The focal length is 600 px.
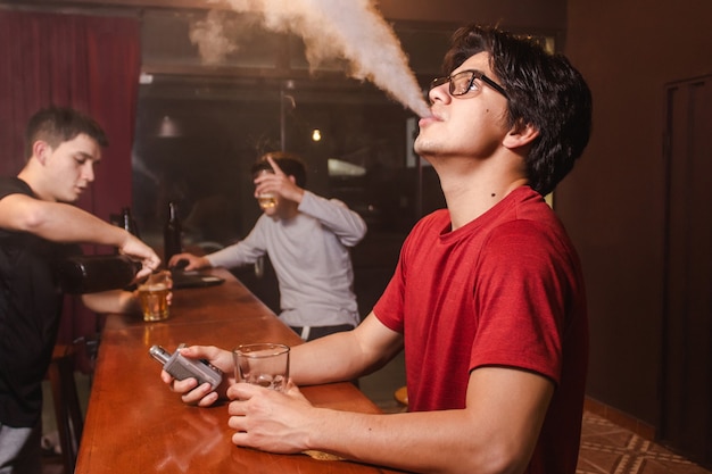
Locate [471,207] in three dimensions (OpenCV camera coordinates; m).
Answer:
(0.29, -0.07, 1.48)

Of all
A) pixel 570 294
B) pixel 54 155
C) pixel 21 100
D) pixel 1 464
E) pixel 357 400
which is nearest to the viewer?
pixel 570 294

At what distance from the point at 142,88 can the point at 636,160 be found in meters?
3.55

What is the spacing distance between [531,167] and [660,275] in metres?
2.70

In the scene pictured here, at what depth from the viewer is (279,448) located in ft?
3.62

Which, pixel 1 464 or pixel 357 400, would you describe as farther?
pixel 1 464

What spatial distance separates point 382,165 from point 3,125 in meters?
2.86

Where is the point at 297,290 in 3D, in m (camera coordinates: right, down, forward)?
(-0.37, 0.33, 3.74)

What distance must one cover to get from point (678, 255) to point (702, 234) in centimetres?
20

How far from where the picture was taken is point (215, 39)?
4453 mm

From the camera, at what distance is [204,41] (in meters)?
4.43

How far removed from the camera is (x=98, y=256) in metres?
2.27

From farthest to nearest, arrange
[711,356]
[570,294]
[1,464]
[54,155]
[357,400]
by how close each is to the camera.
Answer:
[711,356] → [54,155] → [1,464] → [357,400] → [570,294]

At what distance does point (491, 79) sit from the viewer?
4.88 ft

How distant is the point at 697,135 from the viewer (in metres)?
3.48

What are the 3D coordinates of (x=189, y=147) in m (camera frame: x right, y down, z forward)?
(-1.35, -0.73, 4.85)

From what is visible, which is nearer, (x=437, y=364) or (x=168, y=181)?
(x=437, y=364)

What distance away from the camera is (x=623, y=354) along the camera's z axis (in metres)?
4.09

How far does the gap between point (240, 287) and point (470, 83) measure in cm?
200

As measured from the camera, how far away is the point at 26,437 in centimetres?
227

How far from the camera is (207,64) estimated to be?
447cm

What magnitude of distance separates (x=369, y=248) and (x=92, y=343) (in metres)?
2.71

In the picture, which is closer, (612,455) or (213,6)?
(612,455)
